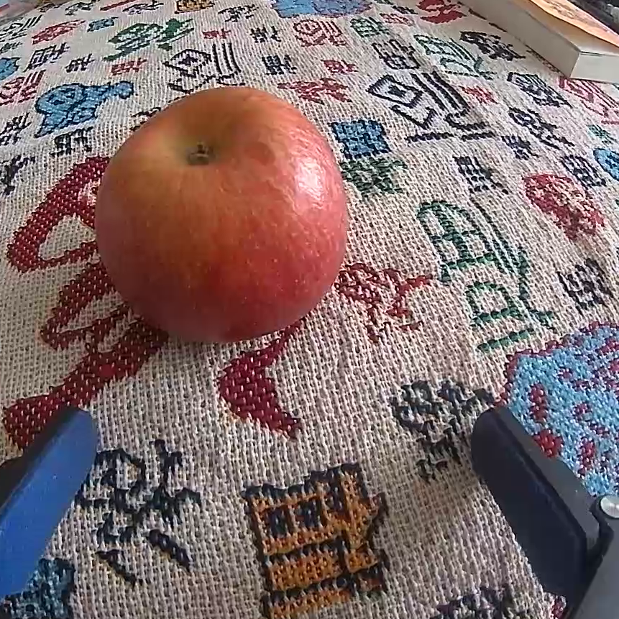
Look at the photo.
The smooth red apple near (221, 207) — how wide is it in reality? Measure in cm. 5.9 cm
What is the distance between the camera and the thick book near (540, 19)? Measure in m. 0.240 m
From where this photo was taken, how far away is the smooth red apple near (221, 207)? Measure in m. 0.090 m
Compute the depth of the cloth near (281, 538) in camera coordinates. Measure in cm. 9.3 cm
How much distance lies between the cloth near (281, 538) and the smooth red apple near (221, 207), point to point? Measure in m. 0.077 m
